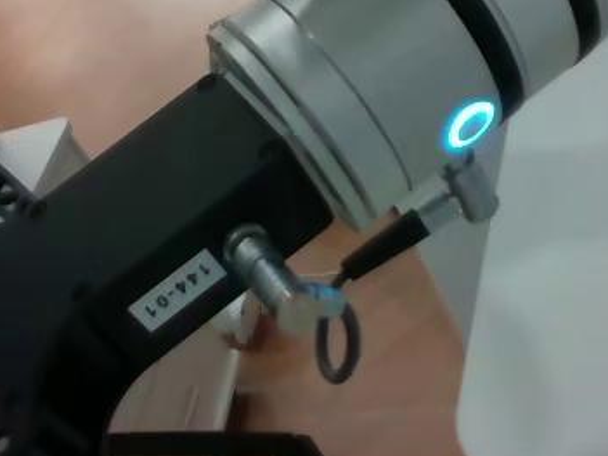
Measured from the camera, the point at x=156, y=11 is 2.57 m away.
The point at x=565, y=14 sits 0.27 m from the camera.
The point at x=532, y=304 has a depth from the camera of 0.55 m.
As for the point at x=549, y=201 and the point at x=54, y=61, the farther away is the point at x=54, y=61.
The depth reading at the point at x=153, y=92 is 2.36 m.
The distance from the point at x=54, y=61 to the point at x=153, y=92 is 0.39 m.
